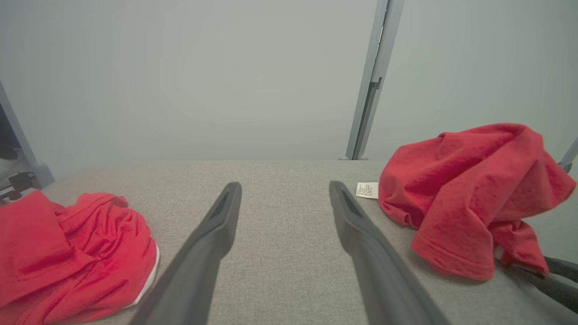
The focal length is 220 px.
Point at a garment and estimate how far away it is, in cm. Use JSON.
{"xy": [464, 194], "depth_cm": 19.5}
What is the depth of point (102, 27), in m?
0.489
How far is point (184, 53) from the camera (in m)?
0.549
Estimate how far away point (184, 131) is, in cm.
64.1
